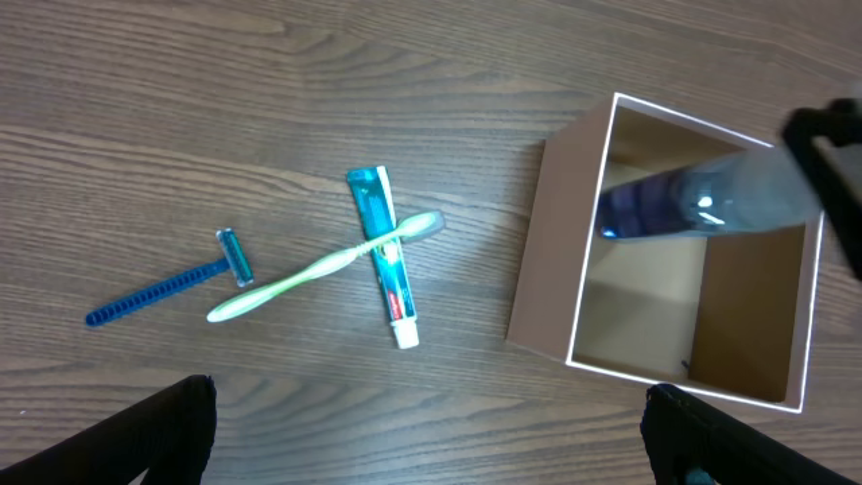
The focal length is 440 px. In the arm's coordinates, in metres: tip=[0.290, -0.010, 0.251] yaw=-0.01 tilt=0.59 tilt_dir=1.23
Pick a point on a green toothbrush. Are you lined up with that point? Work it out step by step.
Green toothbrush: at (423, 224)
Where the gripper would land: (359, 318)
Offset right in the picture ≈ 0.046 m
Offset up in the picture ≈ 0.074 m
Picture right, in the arm's axes = (cos(yaw), sin(yaw)) = (cos(-0.01), sin(-0.01)) = (1.000, -0.010)
Picture up, in the arm's axes = (-sin(yaw), cos(yaw)) = (0.010, 1.000)
Move = offset right × picture right + offset up × picture up = 0.046 × (1.000, -0.010) + 0.074 × (0.010, 1.000) = (0.047, 0.074) m
Goal = tip + move = (0.290, -0.010) + (0.047, 0.074) = (0.337, 0.064) m
Length of the move = √(0.047² + 0.074²) = 0.088 m
Lined up (within 0.02 m)? 0.088 ≥ 0.02, so no
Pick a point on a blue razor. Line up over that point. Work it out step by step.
Blue razor: at (132, 302)
Where the gripper would land: (359, 318)
Offset right in the picture ≈ -0.161 m
Offset up in the picture ≈ 0.011 m
Picture right, in the arm's axes = (cos(yaw), sin(yaw)) = (cos(-0.01), sin(-0.01)) = (1.000, -0.010)
Picture up, in the arm's axes = (-sin(yaw), cos(yaw)) = (0.010, 1.000)
Move = offset right × picture right + offset up × picture up = -0.161 × (1.000, -0.010) + 0.011 × (0.010, 1.000) = (-0.161, 0.013) m
Goal = tip + move = (0.290, -0.010) + (-0.161, 0.013) = (0.129, 0.003) m
Length of the move = √((-0.161)² + 0.013²) = 0.162 m
Lined up before the move (within 0.02 m)? 0.162 ≥ 0.02, so no
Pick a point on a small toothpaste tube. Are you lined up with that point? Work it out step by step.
Small toothpaste tube: at (367, 179)
Where the gripper would land: (359, 318)
Offset right in the picture ≈ 0.002 m
Offset up in the picture ≈ 0.111 m
Picture right, in the arm's axes = (cos(yaw), sin(yaw)) = (cos(-0.01), sin(-0.01)) = (1.000, -0.010)
Picture up, in the arm's axes = (-sin(yaw), cos(yaw)) = (0.010, 1.000)
Move = offset right × picture right + offset up × picture up = 0.002 × (1.000, -0.010) + 0.111 × (0.010, 1.000) = (0.003, 0.111) m
Goal = tip + move = (0.290, -0.010) + (0.003, 0.111) = (0.293, 0.101) m
Length of the move = √(0.003² + 0.111²) = 0.111 m
Lined up (within 0.02 m)? 0.111 ≥ 0.02, so no
